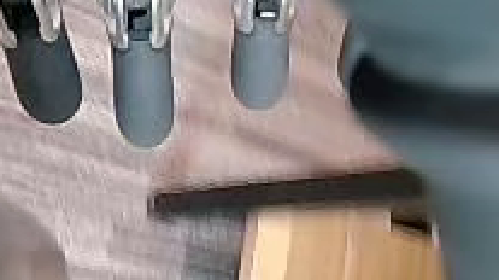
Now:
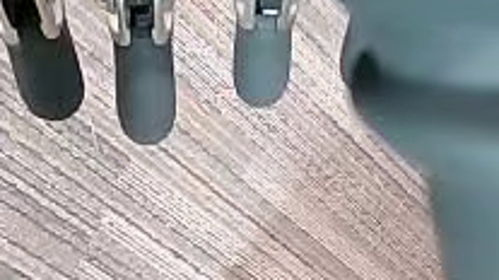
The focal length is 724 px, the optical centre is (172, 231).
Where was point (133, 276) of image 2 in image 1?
[89, 144]
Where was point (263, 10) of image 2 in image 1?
on the gripper
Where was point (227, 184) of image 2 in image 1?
hidden
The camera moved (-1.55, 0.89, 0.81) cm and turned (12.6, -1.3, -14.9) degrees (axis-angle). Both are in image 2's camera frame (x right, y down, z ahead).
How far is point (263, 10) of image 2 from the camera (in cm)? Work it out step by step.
Same point in image 1: it moves with the camera, so can't triangulate
Estimated depth ≈ 15.0 cm
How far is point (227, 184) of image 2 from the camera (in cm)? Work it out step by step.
Same point in image 1: hidden, so can't triangulate
Estimated depth ≈ 55.8 cm
